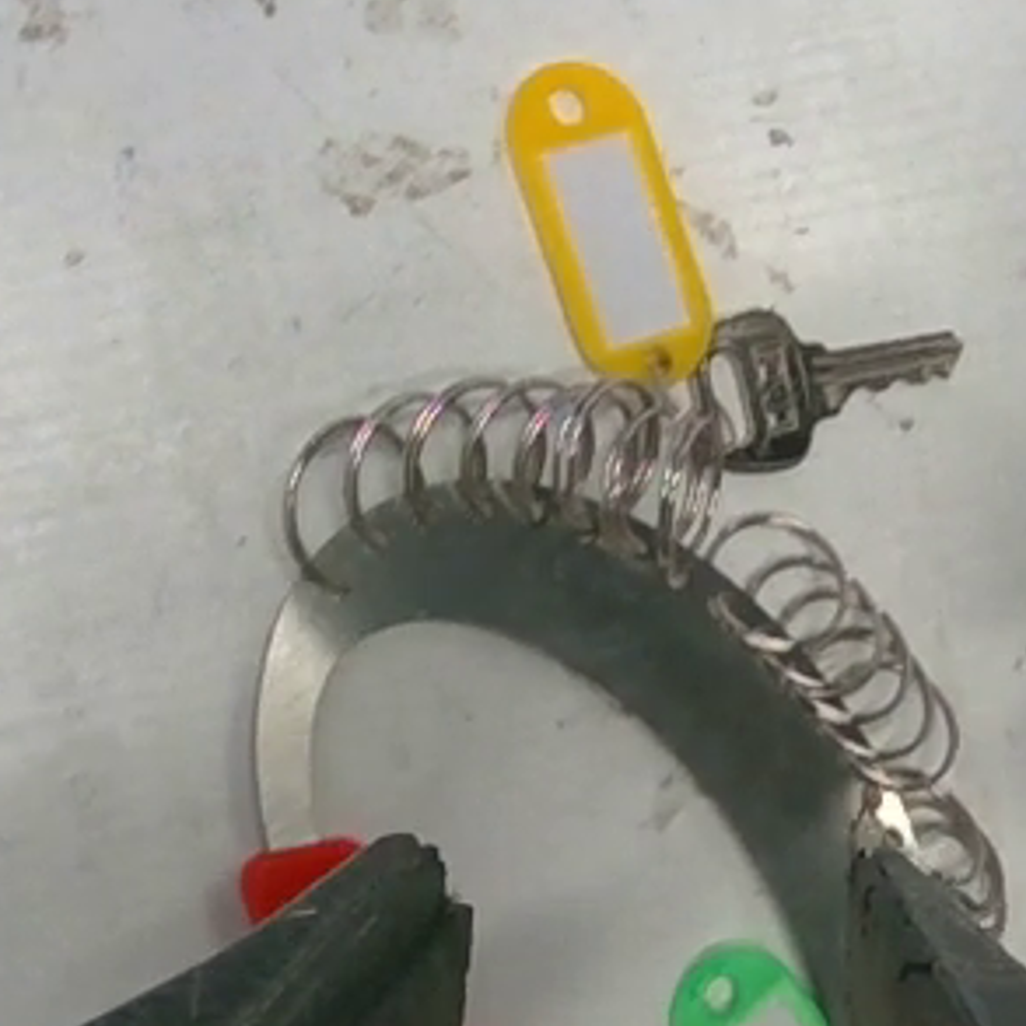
Q: With left and right reversed by mistake, which of the yellow tag near (586, 155) or the silver key near (800, 379) would be picked as 'the one on the left'?
A: the silver key B: the yellow tag
A: A
Q: If y increases upward from the bottom of the image, is the y of the yellow tag near (586, 155) minus the y of the green tag near (740, 975) negative or positive?
A: negative B: positive
A: B
Q: If the green tag near (740, 975) were pushed to the left in the image, would it end up nearer the photo's centre?
A: yes B: no
A: A
Q: Does moving the green tag near (740, 975) rightward, as the camera sees it, eat into the gap between it and the yellow tag near (586, 155)?
A: yes B: no
A: B
